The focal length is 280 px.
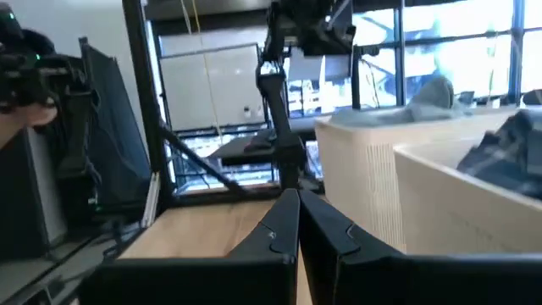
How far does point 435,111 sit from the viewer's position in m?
0.47

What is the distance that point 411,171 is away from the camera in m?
0.21

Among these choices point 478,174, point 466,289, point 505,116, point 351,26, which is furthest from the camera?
point 351,26

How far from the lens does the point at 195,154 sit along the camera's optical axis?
777 millimetres

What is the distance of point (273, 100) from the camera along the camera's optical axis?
82.5 centimetres

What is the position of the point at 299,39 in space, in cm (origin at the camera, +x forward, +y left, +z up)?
(52.2, -4.6, 21.6)

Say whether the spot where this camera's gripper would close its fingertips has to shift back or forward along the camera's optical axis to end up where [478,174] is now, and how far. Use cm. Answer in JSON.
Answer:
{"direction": "forward", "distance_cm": 5.6}

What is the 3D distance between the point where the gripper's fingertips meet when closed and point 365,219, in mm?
357

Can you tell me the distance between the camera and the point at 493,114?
15.25 inches

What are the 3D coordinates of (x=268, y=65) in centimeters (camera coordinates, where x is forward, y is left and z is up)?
(83.0, 1.9, 26.4)

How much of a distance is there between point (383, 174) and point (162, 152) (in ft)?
1.98

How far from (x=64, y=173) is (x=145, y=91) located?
33.0 centimetres

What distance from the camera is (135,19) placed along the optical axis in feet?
2.37

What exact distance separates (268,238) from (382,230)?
1.356 ft

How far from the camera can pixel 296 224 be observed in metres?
0.07

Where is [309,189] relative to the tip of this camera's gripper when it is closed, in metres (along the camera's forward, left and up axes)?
(0.688, -0.089, -0.086)

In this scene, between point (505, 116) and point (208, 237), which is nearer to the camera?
point (505, 116)

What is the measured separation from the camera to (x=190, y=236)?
609mm

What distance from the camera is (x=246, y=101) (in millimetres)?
3534

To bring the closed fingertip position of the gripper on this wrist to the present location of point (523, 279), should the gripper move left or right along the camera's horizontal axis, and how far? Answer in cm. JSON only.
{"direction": "right", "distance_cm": 2.3}

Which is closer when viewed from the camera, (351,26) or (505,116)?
(505,116)

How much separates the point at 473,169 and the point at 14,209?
367.3 cm

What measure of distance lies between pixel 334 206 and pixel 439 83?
0.33 m

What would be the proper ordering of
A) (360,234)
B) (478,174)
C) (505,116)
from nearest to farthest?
(360,234), (478,174), (505,116)

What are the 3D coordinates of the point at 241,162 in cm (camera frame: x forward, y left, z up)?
(125.5, 15.2, -4.1)

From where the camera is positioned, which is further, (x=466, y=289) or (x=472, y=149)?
(x=472, y=149)

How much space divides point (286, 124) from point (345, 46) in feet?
1.05
